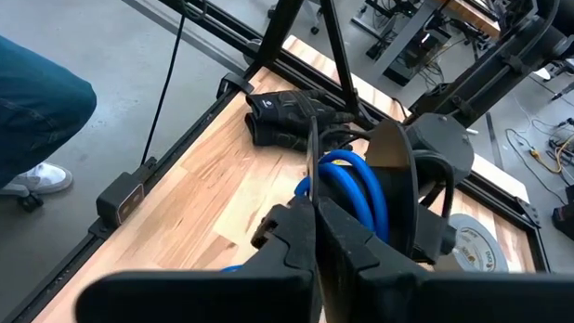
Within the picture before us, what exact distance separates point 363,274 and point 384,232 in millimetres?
69

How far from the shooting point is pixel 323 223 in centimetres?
8.3

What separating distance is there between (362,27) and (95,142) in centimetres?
252.5

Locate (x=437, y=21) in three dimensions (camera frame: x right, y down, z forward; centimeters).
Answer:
(109.2, -101.1, 215.0)

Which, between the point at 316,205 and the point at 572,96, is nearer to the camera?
the point at 316,205

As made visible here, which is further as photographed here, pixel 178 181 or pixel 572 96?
pixel 572 96

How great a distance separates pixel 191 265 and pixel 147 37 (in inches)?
66.21

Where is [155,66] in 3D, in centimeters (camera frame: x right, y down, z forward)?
(-69.4, -50.3, 156.6)

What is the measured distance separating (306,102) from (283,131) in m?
0.078

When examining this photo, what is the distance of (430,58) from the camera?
7.653ft

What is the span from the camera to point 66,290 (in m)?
0.302

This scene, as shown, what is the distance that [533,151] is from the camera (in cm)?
286.1

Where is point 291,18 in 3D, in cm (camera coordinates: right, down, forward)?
(0.8, -27.3, 56.5)

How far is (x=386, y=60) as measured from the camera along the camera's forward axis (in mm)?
2238

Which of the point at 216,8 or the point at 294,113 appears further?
the point at 216,8

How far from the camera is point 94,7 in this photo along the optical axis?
5.362 feet

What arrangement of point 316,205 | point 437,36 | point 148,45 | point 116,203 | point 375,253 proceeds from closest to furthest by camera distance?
point 375,253, point 316,205, point 116,203, point 148,45, point 437,36

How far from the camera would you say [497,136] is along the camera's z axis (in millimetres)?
2744

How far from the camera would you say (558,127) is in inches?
133.68

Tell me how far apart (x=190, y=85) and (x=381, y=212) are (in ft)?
5.324

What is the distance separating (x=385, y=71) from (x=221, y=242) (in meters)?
2.432

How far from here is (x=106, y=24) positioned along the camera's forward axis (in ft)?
5.239

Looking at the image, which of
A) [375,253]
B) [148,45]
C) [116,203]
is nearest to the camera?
[375,253]
